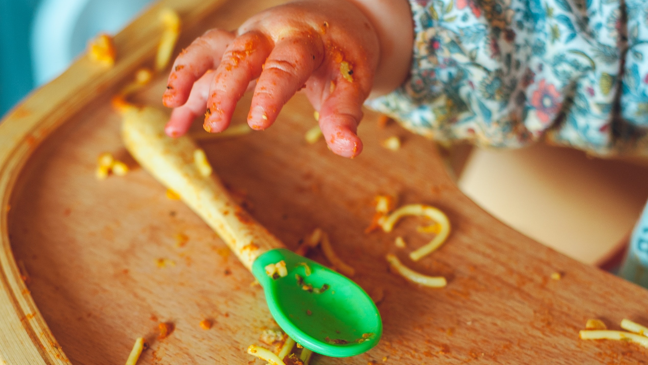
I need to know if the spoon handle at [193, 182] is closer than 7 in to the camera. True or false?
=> False.
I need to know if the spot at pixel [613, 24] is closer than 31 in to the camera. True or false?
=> True.
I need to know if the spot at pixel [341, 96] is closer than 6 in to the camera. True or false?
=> False.
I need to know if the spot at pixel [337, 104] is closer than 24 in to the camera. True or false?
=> True.
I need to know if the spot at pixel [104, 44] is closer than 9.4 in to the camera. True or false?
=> False.
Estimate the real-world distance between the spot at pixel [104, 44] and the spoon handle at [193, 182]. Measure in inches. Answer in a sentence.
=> The 3D distance between the spot at pixel [104, 44] and the spoon handle at [193, 182] comes to 3.0 in.
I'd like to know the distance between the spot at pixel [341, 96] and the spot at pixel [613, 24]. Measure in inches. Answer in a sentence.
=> distance from the spot at pixel [341, 96] to the spot at pixel [613, 24] is roughly 4.0 in
